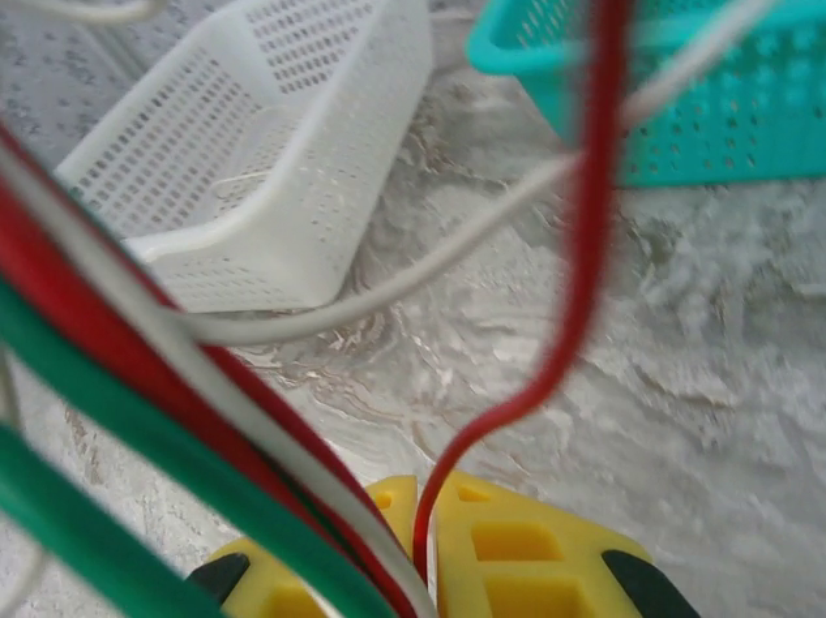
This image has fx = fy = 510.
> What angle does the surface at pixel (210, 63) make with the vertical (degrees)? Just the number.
12
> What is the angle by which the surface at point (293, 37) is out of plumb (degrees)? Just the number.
14
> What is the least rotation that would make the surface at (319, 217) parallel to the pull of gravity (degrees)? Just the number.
15
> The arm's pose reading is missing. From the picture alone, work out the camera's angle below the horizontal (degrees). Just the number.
45
